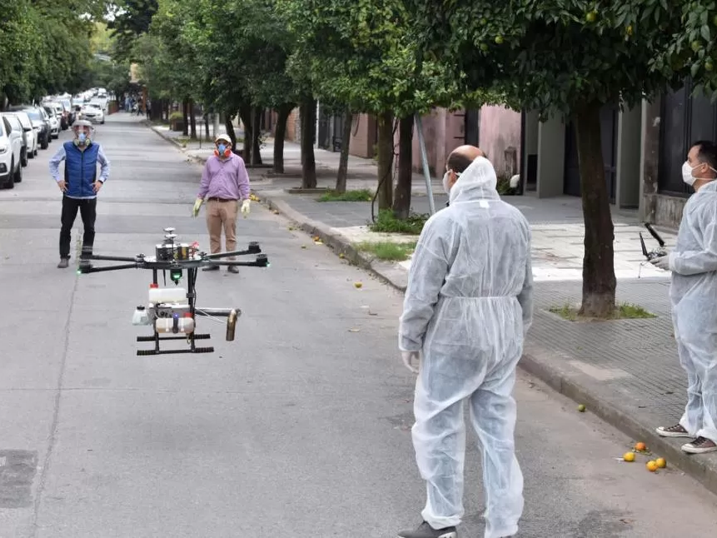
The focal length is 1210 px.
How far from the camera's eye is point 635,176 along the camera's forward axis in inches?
898

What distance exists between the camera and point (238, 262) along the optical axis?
7.79 meters

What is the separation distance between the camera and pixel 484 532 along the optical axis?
5.73 metres

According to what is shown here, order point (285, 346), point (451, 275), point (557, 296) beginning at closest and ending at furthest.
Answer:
point (451, 275) → point (285, 346) → point (557, 296)

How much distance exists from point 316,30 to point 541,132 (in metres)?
9.66

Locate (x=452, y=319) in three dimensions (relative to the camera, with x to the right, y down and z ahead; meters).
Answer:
(0.41, 0.22, 5.29)

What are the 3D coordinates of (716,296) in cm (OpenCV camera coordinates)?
(201, 15, 678)

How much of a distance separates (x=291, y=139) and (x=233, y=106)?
2837 centimetres

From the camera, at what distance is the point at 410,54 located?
607 inches

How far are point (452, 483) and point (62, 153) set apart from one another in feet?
32.9

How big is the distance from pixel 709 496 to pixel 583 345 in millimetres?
3610

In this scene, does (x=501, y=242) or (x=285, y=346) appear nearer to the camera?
(x=501, y=242)

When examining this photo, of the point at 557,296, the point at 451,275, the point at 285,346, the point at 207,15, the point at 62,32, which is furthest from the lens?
the point at 62,32

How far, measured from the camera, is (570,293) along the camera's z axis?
1285 centimetres

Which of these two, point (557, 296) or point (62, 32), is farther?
point (62, 32)

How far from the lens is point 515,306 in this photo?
5478mm

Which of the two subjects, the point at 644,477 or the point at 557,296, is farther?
the point at 557,296

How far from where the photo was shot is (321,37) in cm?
1825

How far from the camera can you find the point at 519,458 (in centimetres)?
710

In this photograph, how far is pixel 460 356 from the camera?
529cm

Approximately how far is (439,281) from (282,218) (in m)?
17.6

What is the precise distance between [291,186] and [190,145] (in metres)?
27.9

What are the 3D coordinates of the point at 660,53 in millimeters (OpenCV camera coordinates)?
(2053, -1462, 8203)
